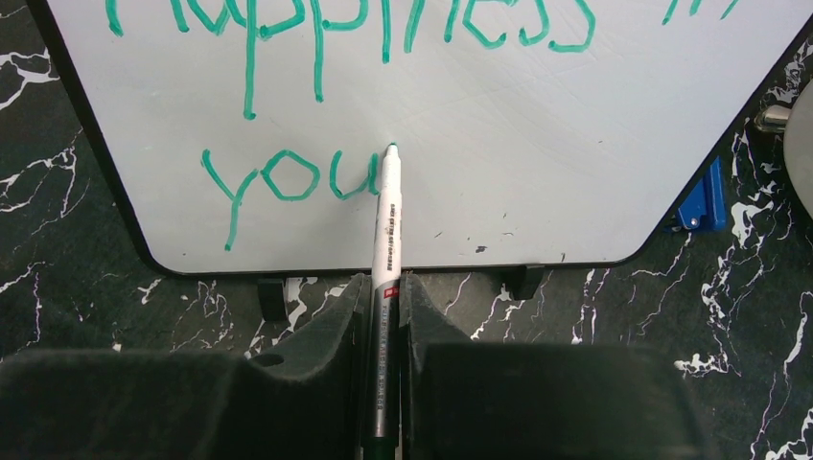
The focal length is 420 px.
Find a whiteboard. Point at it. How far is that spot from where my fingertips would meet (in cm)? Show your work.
Where the fingertips would meet: pixel (385, 283), depth ≈ 14.9 cm
Whiteboard: pixel (554, 104), depth ≈ 18.3 cm
Ahead = object depth - fingertip depth = 18.3 - 14.9 = 3.4 cm
Right of the fingertips ≈ 7.3 cm
Down from the fingertips ≈ -7.5 cm
Distance = √(ahead² + right² + down²) = √(3.4² + 7.3² + (-7.5)²) = 11.0 cm
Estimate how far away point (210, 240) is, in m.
0.21
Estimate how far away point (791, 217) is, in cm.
36.5
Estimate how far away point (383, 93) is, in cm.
16.9
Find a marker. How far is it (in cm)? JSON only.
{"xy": [382, 409], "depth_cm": 10.8}
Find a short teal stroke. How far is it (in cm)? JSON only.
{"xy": [563, 48], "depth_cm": 16.6}
